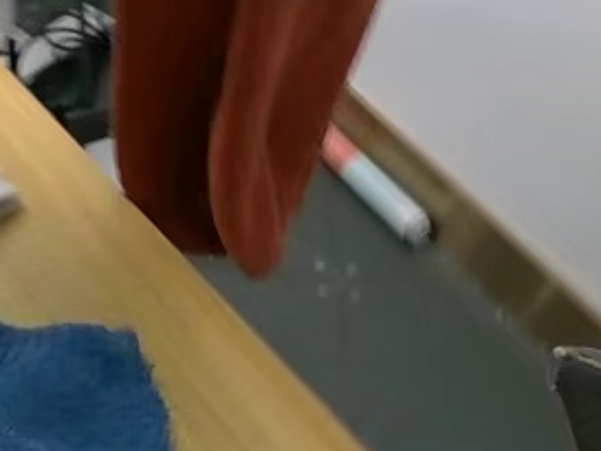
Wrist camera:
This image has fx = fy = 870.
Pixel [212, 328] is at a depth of 28.0 cm.
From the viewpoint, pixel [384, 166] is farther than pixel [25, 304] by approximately 91.2 cm.
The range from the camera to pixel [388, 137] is 114.9 cm.
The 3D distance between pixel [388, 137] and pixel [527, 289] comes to 25.9 cm.
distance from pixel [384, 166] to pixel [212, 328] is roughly 91.2 cm
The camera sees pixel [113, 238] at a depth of 29.5 cm.
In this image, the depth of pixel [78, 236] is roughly 29.1 cm.
